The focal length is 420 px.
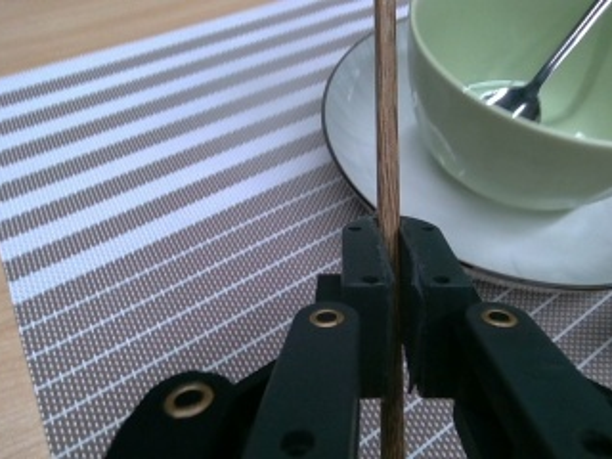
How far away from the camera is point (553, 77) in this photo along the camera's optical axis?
0.648 feet

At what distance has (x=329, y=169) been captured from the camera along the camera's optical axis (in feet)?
0.681

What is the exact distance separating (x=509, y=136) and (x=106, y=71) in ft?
0.757

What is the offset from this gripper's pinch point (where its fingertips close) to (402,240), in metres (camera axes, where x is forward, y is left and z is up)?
(-0.017, -0.002, 0.005)

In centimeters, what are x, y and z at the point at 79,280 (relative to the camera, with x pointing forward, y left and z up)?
(17.7, 9.1, -2.1)

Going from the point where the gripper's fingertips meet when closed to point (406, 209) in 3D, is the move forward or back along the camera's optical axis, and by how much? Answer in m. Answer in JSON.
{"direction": "forward", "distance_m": 0.072}

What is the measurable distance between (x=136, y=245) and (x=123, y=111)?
9.0 cm

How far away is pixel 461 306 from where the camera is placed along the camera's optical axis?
7.3 cm

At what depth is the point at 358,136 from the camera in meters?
0.201

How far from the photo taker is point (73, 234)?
19.0 cm

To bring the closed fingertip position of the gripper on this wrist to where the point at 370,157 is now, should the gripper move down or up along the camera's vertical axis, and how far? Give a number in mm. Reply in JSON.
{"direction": "up", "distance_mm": 42}

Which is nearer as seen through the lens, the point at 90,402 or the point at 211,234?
the point at 90,402

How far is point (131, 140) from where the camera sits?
222 millimetres

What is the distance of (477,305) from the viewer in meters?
0.071

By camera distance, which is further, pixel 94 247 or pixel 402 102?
pixel 402 102

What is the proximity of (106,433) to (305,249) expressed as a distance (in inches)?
3.79

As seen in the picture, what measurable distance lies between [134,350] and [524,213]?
172mm

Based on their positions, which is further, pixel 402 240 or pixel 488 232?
pixel 488 232

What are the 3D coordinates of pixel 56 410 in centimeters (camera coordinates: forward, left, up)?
(15.0, 8.5, -6.2)

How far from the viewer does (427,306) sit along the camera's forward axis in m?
0.073

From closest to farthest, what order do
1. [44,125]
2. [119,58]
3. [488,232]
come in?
[488,232], [44,125], [119,58]

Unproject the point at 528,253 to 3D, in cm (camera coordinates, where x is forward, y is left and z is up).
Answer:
(16.6, -9.4, -1.0)

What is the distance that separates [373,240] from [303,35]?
22.2cm

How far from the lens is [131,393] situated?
0.151 m

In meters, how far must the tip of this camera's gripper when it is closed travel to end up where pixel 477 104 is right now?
0.059

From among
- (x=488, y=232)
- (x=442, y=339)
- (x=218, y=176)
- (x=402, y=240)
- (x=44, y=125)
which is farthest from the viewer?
(x=44, y=125)

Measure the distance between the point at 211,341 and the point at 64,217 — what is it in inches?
3.67
